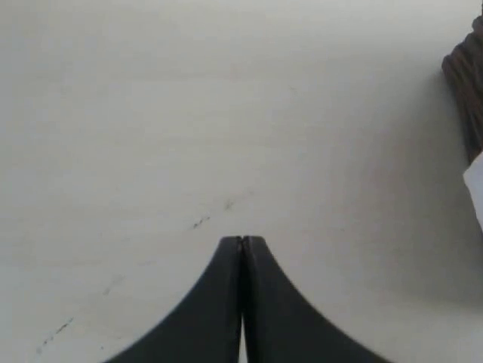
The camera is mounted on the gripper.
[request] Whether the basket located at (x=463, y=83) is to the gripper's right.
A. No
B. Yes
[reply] B
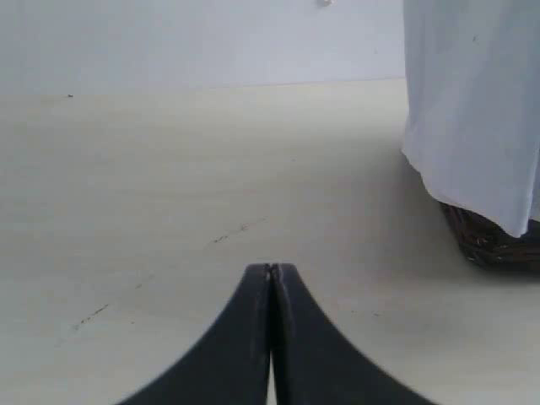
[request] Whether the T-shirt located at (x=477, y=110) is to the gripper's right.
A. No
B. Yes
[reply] B
